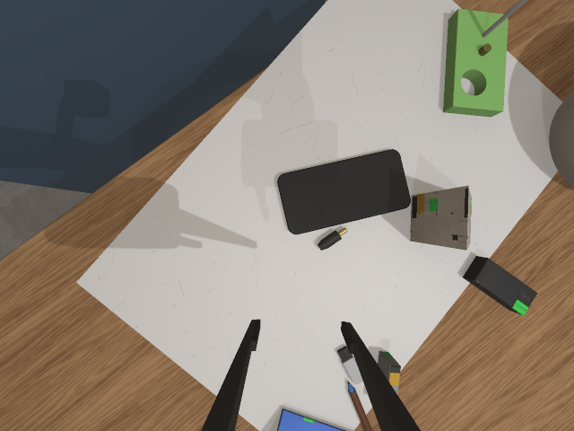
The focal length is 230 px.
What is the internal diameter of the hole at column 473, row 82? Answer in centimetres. ~3.0 cm
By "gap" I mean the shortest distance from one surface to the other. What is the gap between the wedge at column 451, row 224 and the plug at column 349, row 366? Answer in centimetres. ~13.8 cm
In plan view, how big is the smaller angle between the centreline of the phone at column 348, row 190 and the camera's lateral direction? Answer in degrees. ~13 degrees
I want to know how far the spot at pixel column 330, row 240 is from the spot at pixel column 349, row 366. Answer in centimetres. ~14.0 cm
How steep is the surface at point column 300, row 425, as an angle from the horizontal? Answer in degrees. ~29 degrees
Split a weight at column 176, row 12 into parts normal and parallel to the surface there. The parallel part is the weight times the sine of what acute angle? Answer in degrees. ~90 degrees
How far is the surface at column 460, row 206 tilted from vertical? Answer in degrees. ~0 degrees
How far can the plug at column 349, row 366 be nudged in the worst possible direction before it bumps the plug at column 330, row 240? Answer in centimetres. ~11.0 cm
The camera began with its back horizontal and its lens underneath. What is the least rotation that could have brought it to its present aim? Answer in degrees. ~3 degrees
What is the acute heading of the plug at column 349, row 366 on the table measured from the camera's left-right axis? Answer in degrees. ~61 degrees
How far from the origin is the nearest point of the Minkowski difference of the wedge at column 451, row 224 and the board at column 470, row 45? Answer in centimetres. ~9.8 cm
